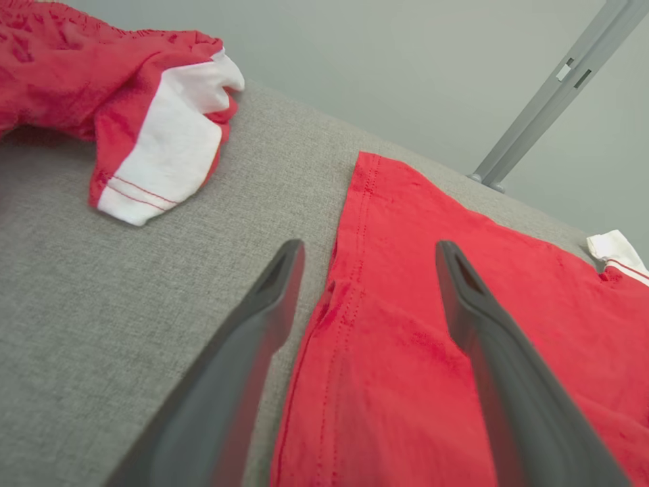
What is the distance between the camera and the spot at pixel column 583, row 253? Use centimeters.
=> 32.5 cm.
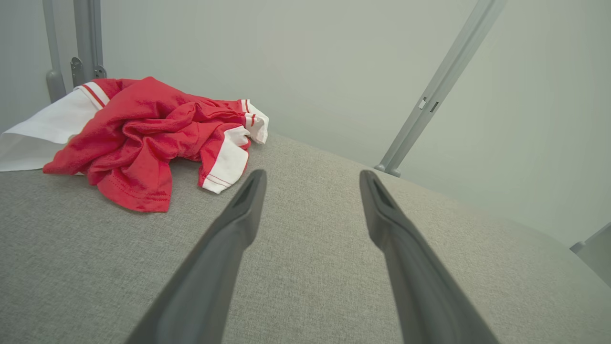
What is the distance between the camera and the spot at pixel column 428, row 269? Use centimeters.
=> 6.3 cm.
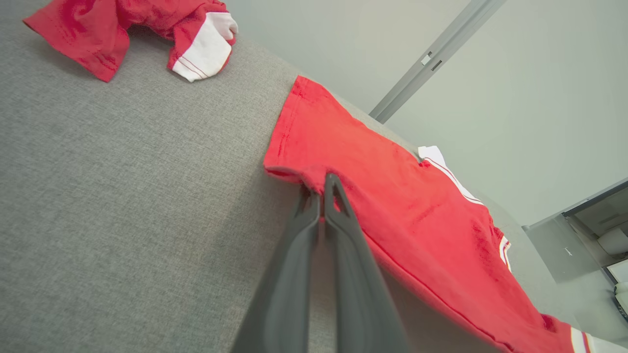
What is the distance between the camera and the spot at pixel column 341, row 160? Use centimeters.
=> 29.5 cm.
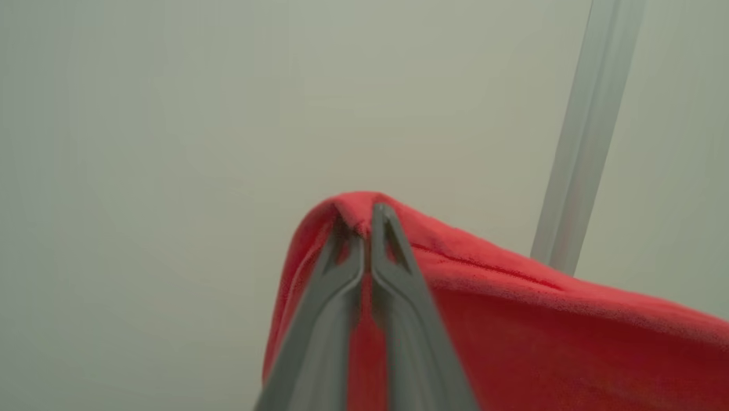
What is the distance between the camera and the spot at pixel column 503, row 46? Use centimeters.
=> 40.1 cm.
